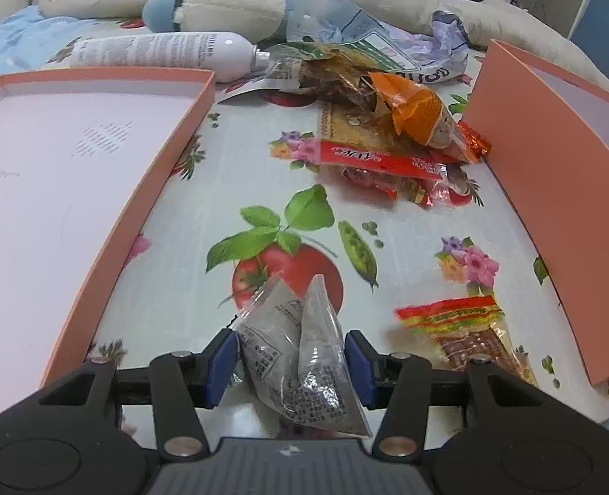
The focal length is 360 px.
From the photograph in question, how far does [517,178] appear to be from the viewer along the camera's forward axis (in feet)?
1.002

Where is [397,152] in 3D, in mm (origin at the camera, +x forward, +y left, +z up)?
(323, -87, 88)

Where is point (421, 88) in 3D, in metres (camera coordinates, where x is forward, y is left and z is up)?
(0.301, -0.109, 0.147)

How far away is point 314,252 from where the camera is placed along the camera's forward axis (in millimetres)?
244

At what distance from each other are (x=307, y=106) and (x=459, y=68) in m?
0.266

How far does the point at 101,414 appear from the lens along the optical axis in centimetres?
6.4

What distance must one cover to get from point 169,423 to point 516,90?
1.249 ft

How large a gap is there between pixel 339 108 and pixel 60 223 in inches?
11.43

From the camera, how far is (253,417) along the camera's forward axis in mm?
170

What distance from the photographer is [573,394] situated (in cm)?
19.6

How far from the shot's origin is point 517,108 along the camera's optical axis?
11.54 inches

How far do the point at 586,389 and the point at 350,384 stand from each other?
0.218 metres

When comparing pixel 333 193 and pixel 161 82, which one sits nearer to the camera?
pixel 333 193

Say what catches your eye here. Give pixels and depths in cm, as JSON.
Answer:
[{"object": "floral table", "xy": [409, 221], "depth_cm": 27.8}, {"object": "grey sachet", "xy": [300, 362], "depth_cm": 13.7}]

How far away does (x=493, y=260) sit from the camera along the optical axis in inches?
10.47

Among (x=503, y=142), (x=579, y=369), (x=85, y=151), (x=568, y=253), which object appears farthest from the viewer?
(x=503, y=142)

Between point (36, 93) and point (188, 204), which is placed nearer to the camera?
point (188, 204)

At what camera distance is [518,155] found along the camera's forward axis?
0.302 meters
